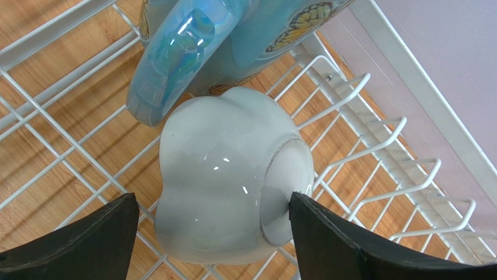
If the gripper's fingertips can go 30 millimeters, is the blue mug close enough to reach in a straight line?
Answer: no
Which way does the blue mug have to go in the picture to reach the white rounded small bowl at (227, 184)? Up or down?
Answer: down
